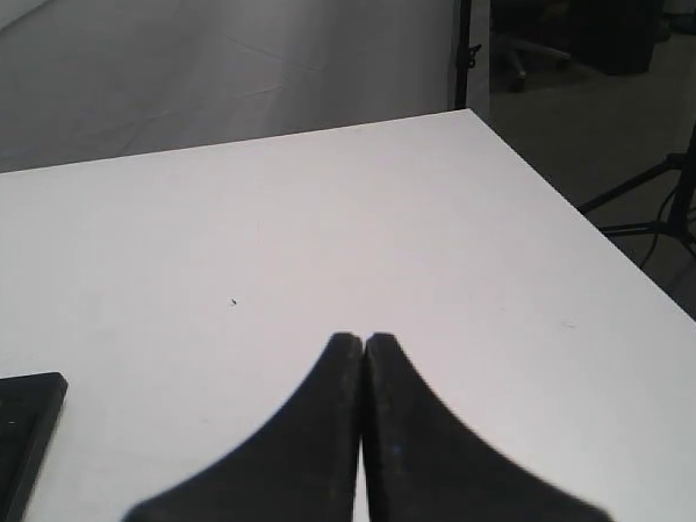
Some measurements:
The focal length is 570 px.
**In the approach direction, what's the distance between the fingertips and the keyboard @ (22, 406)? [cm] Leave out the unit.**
18.5

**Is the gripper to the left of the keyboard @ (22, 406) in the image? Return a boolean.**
false

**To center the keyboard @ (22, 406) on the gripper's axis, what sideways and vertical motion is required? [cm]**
19.4 to the left, then 13.3 down

